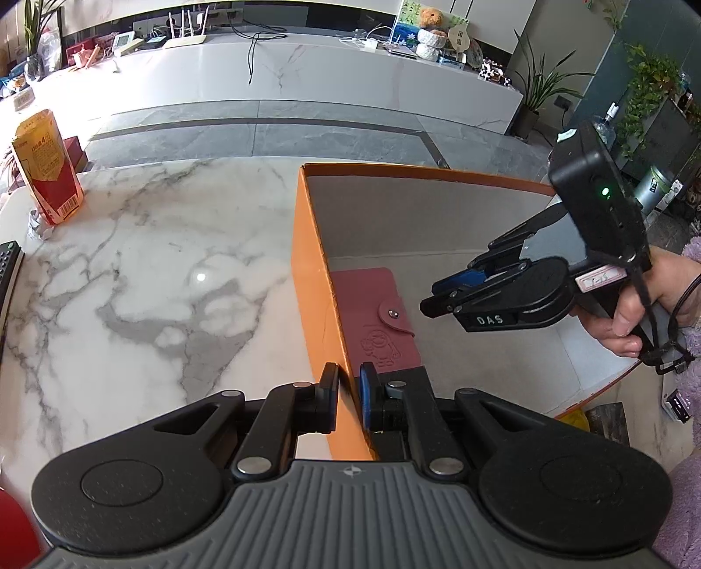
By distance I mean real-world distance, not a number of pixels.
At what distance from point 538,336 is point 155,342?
0.396 metres

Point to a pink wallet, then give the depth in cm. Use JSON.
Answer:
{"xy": [373, 320], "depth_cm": 27.2}

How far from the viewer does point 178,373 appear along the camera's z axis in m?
0.237

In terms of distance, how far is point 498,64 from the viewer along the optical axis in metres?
1.389

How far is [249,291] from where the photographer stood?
29.4 centimetres

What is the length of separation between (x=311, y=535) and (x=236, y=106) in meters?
1.616

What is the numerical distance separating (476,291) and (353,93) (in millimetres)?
1544

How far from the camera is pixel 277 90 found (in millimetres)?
1309

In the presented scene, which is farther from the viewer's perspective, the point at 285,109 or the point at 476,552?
the point at 285,109

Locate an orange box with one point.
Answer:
(307,267)

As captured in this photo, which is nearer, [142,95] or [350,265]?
[350,265]

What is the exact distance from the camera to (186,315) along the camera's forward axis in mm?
267

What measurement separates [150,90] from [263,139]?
718 millimetres

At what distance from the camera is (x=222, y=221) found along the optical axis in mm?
334

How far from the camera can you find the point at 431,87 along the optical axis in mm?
1401

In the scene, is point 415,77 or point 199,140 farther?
point 415,77

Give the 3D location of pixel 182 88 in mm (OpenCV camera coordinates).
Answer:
(-794, -964, 1161)

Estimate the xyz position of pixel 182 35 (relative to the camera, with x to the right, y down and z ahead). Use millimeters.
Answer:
(-813, -1242, 1042)

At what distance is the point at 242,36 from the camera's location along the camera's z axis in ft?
3.621

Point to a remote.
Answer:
(9, 272)
